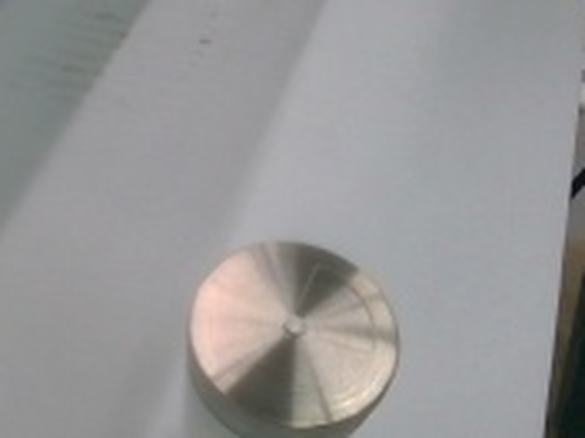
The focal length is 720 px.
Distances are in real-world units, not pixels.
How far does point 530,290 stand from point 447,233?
3.3cm

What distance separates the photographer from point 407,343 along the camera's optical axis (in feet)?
0.819

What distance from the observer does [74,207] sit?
259mm

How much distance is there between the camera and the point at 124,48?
12.35 inches

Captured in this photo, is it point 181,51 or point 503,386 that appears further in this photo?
point 181,51

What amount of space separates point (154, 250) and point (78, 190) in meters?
0.040

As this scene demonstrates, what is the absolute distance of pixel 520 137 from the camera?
31.8 cm

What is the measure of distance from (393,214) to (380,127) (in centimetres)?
4.5

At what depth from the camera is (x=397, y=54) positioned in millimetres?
338

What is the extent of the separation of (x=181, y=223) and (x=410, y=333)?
8.7 centimetres

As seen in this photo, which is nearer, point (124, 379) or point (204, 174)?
point (124, 379)

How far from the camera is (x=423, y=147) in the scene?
1.003ft

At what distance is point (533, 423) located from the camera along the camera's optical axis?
0.242 m

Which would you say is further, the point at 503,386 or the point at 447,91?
the point at 447,91

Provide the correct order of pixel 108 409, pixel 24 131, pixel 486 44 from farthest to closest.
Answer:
pixel 486 44 → pixel 24 131 → pixel 108 409

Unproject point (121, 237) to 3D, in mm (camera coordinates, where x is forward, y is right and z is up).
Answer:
(254, -62, -7)

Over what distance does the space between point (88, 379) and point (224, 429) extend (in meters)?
0.073

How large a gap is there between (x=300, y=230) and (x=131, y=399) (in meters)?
0.089

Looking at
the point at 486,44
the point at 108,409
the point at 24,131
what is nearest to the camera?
the point at 108,409

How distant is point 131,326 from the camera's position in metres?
0.234

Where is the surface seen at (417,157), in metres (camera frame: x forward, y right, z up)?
(0.302, 0.047, 0.024)

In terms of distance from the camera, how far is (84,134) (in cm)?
28.0

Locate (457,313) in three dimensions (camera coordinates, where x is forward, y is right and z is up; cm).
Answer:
(26.0, 5.3, -3.2)
